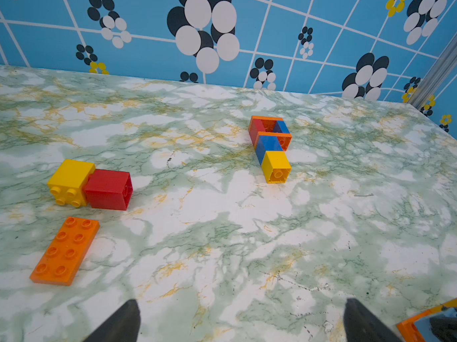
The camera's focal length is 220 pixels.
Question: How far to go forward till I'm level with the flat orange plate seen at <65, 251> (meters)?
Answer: 0.11

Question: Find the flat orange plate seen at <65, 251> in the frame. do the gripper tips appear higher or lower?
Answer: lower

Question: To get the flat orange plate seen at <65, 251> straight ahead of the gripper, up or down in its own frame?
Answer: down

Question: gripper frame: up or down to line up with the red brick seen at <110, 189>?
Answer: down

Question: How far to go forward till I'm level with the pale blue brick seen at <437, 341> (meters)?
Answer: 0.06

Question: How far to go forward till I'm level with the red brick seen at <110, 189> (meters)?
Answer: 0.16

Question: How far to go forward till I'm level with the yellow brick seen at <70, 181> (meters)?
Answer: 0.16

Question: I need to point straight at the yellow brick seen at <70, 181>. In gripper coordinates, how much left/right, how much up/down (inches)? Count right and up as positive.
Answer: -7, -1

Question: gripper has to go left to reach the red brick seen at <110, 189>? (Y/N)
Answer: Y

